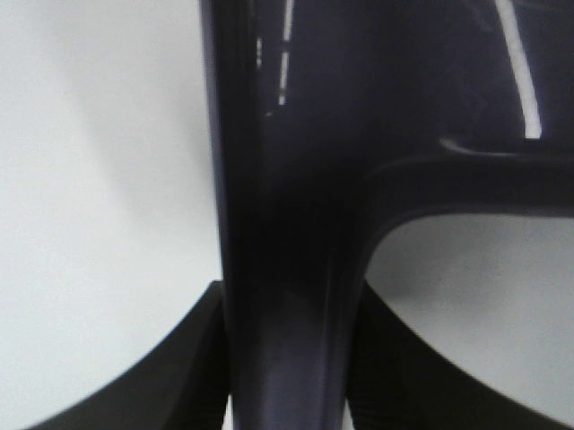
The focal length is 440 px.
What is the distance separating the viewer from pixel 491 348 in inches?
6.22

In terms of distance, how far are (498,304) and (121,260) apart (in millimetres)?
139

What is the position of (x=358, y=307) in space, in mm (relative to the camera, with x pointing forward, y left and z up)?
(100, -17, -25)

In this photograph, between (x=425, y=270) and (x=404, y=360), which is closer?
(x=404, y=360)

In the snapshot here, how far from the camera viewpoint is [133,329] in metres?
0.195

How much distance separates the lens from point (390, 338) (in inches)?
3.43

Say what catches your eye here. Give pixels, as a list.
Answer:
- dustpan handle [279, 270]

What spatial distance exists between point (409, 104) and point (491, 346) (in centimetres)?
9.6

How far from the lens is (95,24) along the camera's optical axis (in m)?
0.135

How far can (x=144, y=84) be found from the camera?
0.462 feet

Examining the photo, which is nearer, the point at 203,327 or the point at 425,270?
the point at 203,327

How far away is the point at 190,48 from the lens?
0.132 metres

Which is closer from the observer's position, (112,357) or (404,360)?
(404,360)

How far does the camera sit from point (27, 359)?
0.226 metres

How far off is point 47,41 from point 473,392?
0.492 feet

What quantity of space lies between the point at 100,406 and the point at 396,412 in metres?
0.046

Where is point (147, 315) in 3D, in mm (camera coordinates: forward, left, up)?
(189, 58, -51)

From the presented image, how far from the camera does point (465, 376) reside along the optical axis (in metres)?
0.074
